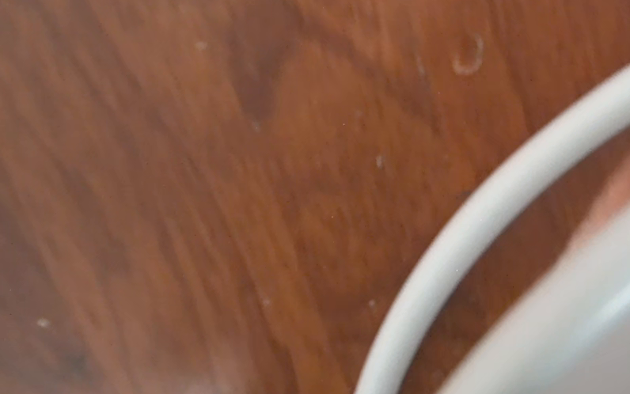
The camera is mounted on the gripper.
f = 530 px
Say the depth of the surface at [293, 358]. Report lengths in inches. 3.5 in
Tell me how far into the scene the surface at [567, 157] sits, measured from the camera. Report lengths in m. 0.073 m
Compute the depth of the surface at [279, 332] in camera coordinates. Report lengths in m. 0.088 m
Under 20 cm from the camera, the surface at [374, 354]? Yes
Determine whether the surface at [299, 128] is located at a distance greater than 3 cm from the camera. Yes
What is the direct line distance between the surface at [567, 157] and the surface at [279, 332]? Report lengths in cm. 5.1 cm
